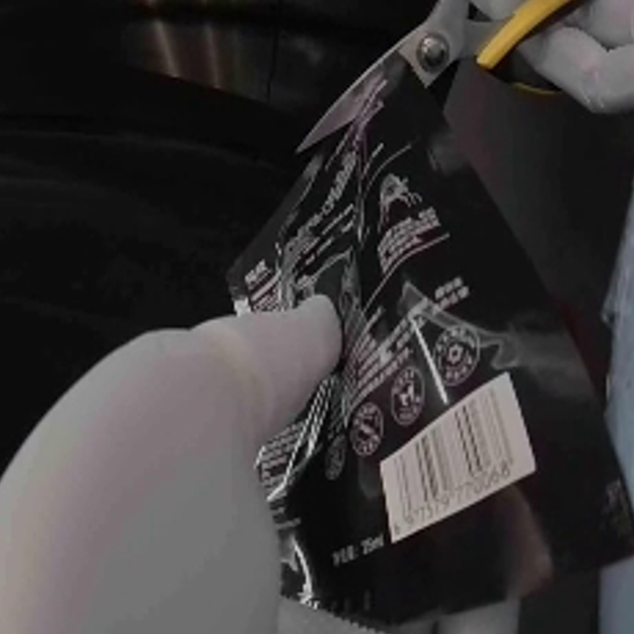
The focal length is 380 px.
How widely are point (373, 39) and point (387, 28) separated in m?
0.041

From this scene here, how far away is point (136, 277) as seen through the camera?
0.775 metres

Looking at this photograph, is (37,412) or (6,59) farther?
(6,59)

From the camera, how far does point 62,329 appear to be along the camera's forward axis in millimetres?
638

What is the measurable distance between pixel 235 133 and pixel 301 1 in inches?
13.67

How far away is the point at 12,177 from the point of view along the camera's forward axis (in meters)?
0.869

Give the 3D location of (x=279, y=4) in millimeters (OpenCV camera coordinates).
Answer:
(-55, -616, 825)

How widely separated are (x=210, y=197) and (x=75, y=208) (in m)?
0.368

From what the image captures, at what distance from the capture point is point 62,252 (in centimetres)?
75.4

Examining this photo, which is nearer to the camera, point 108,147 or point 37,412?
point 37,412

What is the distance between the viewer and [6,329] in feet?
1.946

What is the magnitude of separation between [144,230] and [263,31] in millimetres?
503

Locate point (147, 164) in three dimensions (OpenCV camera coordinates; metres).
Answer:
(-0.460, -0.369, 0.978)

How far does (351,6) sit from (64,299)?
2.819 feet

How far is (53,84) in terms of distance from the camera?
2.832 ft

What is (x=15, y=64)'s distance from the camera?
2.620 feet

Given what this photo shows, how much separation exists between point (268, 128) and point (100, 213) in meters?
0.493

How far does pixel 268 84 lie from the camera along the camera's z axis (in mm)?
942

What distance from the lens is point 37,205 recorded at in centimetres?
82.7

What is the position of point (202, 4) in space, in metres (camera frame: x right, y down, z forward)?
(-0.239, -0.637, 0.809)
